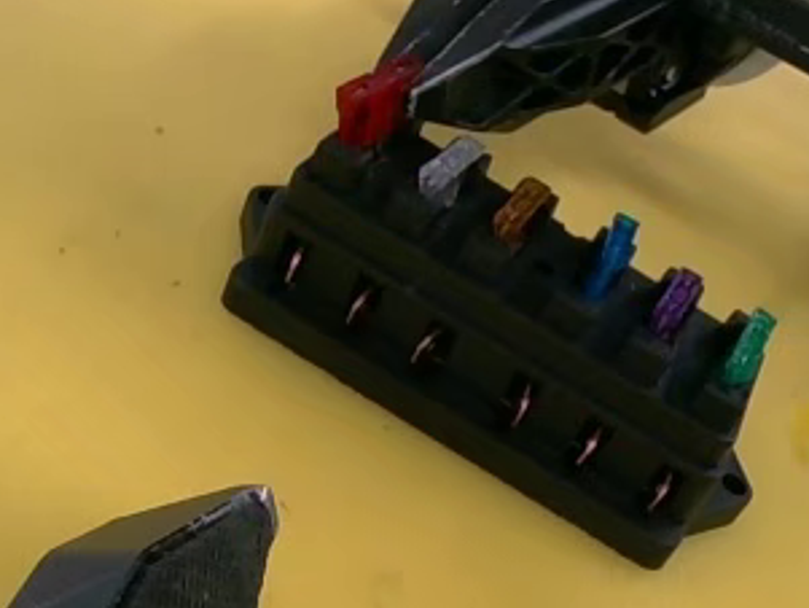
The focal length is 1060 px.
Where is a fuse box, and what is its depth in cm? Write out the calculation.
Position in the image: (490, 364)
Edges: (287, 179), (738, 456)
Apparent size = √((738 − 287)² + (456 − 179)²) = 529 px
Actual size ≈ 9.2 cm
Depth = focal length × actual size / apparent size = 1060 × 9.2 / 529 = 18.4 cm
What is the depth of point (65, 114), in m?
0.221
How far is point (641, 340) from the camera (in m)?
0.181
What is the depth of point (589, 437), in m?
0.185
